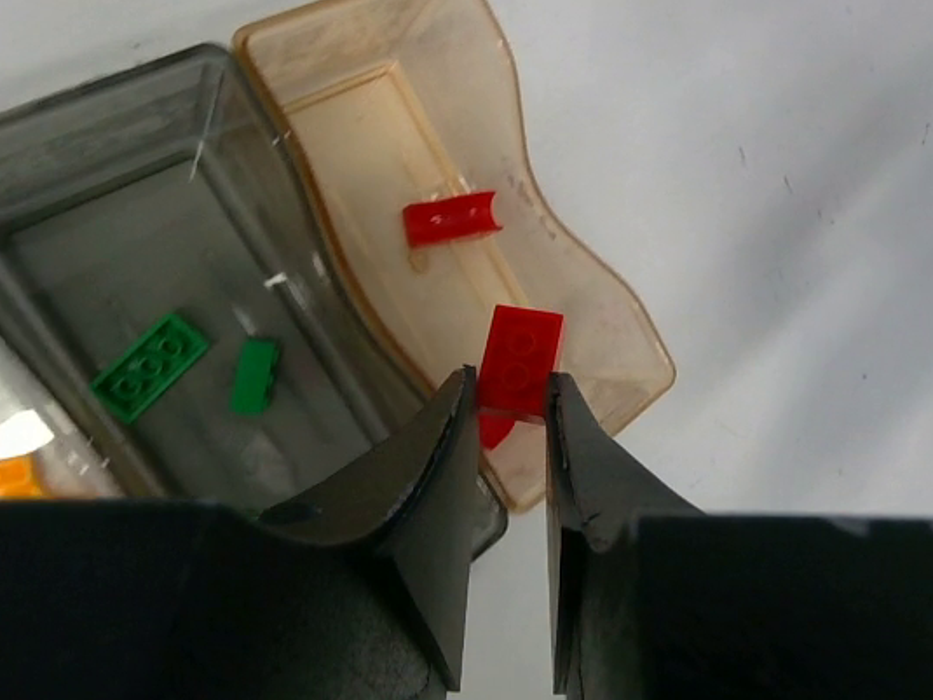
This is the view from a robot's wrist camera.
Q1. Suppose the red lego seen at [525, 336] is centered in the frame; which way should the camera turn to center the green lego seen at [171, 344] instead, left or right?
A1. left

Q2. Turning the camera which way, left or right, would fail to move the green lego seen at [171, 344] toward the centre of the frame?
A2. right

